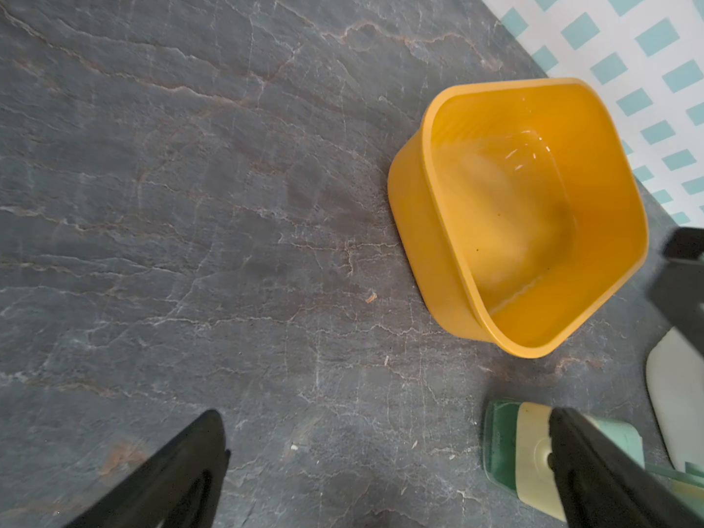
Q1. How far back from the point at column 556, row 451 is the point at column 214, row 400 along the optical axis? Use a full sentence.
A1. Along the optical axis, the point at column 214, row 400 is offset behind the point at column 556, row 451 by 86 millimeters.

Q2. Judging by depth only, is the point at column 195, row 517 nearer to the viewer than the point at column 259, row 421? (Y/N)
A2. Y

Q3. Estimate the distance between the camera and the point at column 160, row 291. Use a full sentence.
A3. The point at column 160, row 291 sits 171 millimeters from the camera.

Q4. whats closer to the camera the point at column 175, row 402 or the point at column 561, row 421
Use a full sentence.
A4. From the camera's viewpoint, the closer of the point at column 175, row 402 and the point at column 561, row 421 is the point at column 561, row 421.

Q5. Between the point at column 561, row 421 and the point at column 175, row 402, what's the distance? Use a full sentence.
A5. The 3D distance between the point at column 561, row 421 and the point at column 175, row 402 comes to 163 millimeters.

